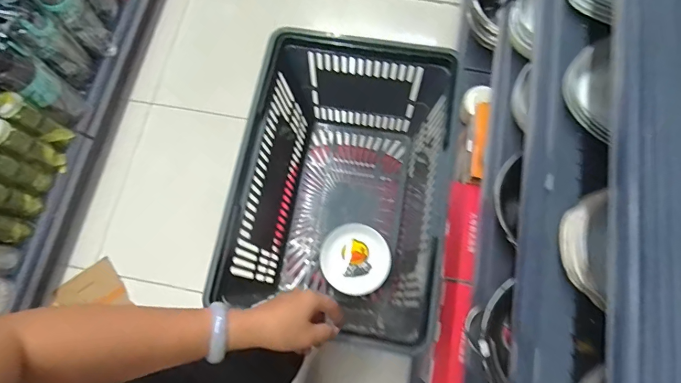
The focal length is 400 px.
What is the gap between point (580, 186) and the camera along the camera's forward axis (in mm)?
588

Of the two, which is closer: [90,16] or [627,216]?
[627,216]

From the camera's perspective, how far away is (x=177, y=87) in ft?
4.888

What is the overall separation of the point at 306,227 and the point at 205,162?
32.65 inches

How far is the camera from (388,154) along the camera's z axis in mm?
868

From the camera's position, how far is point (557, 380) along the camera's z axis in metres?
0.531

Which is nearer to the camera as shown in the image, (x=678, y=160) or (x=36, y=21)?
(x=678, y=160)

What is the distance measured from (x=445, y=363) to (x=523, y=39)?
0.711 metres

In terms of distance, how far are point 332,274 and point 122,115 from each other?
3.397ft

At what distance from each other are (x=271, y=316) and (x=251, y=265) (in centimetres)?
26.8

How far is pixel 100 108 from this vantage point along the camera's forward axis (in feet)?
4.237

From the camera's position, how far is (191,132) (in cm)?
149.7

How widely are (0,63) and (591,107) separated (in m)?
1.264

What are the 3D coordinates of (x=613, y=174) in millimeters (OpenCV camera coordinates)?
(266, -16, 395)

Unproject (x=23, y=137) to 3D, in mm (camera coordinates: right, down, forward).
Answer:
(-841, -144, 1074)

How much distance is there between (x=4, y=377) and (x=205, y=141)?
129.5 centimetres

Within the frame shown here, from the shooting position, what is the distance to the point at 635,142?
391 mm

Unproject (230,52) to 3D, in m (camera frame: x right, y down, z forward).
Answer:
(-0.413, -0.524, 1.523)

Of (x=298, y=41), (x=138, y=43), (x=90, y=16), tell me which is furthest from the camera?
(x=138, y=43)

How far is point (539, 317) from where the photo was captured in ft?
1.868

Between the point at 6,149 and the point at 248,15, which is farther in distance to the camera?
the point at 248,15

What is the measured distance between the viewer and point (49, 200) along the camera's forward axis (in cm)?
117.8

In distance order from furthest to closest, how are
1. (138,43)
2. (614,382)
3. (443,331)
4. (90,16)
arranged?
(138,43) → (90,16) → (443,331) → (614,382)
